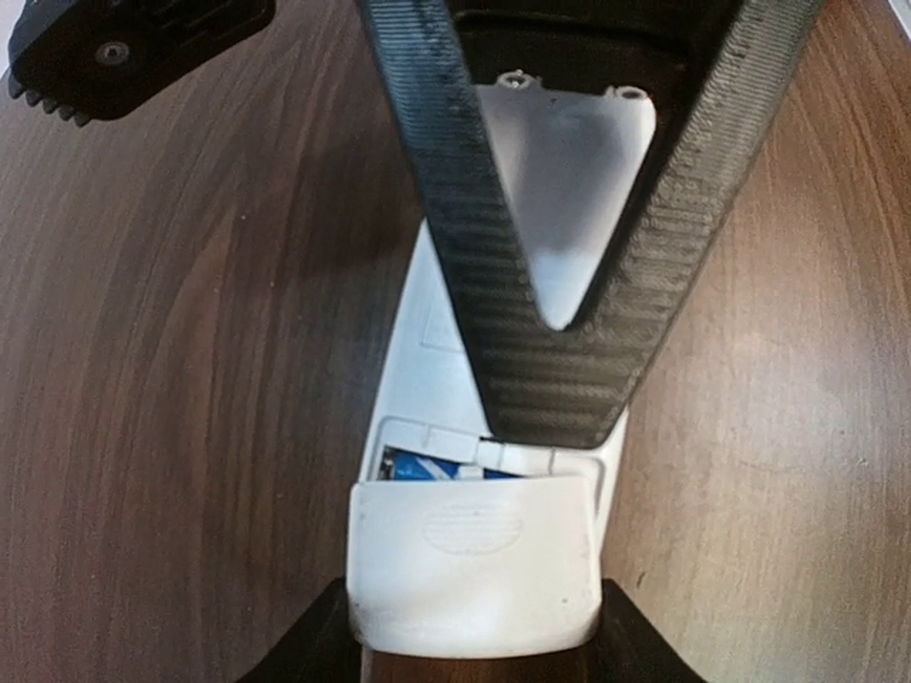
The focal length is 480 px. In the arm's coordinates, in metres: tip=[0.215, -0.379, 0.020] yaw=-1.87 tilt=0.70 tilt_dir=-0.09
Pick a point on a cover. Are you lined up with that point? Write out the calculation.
Cover: pixel (470, 562)
Spot straight below the gripper: (472, 604)
Offset right in the picture ≈ 0.002 m
Offset up in the picture ≈ 0.012 m
Picture right, in the arm's axes = (cos(yaw), sin(yaw)) = (cos(-1.87), sin(-1.87)) = (-0.295, -0.956)
Picture up, in the arm's axes = (-sin(yaw), cos(yaw)) = (0.956, -0.295)
Move = offset right · picture right + offset up · picture up = 0.002 · (-0.295, -0.956) + 0.012 · (0.956, -0.295) = (0.011, -0.005) m
Goal = tip + move = (0.215, -0.379) + (0.011, -0.005) = (0.226, -0.384) m
Distance to move = √(0.011² + (-0.005)²) = 0.012 m
Lined up (within 0.02 m)? 0.012 < 0.02, so yes
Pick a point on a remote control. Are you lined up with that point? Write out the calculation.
Remote control: pixel (429, 343)
Spot straight below the gripper: (472, 604)
Offset right in the picture ≈ -0.009 m
Offset up in the picture ≈ 0.056 m
Picture right, in the arm's axes = (cos(yaw), sin(yaw)) = (cos(-1.87), sin(-1.87)) = (-0.295, -0.956)
Picture up, in the arm's axes = (-sin(yaw), cos(yaw)) = (0.956, -0.295)
Move = offset right · picture right + offset up · picture up = -0.009 · (-0.295, -0.956) + 0.056 · (0.956, -0.295) = (0.056, -0.008) m
Goal = tip + move = (0.215, -0.379) + (0.056, -0.008) = (0.271, -0.387) m
Distance to move = √(0.056² + (-0.008)²) = 0.057 m
Lined up (within 0.02 m)? 0.057 ≥ 0.02, so no
